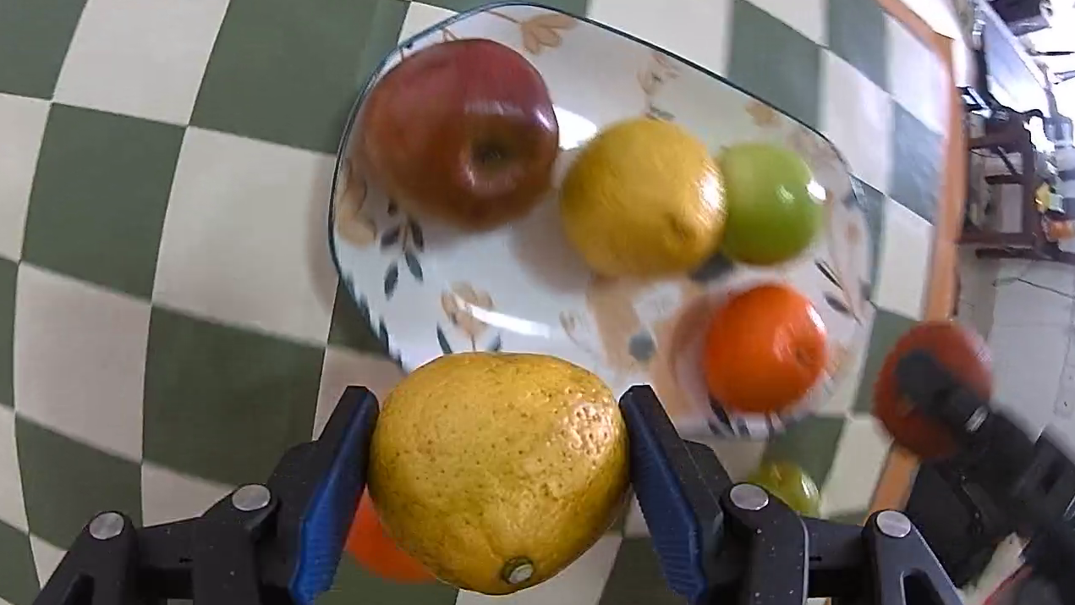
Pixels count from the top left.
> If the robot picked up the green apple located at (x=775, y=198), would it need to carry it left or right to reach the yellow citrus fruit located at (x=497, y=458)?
Left.
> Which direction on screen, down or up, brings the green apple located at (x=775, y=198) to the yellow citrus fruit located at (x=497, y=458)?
Down.
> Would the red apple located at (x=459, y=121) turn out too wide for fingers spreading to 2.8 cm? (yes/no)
Yes.
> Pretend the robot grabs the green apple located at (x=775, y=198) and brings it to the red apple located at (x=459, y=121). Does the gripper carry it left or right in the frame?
Left.
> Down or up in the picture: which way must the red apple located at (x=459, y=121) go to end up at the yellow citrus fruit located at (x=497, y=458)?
Down.
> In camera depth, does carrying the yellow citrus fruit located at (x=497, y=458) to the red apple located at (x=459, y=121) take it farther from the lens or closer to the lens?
Farther.
